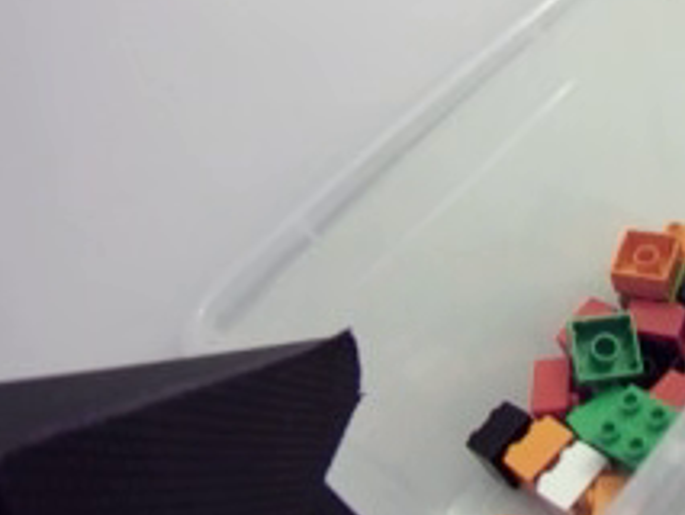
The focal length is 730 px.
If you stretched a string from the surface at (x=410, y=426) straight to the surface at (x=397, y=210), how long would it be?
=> about 0.103 m
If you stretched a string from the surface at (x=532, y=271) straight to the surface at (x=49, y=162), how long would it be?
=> about 0.323 m
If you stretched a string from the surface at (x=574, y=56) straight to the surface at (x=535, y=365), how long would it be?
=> about 0.158 m
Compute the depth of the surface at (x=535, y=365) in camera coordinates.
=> about 0.364 m
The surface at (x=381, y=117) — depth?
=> about 0.603 m
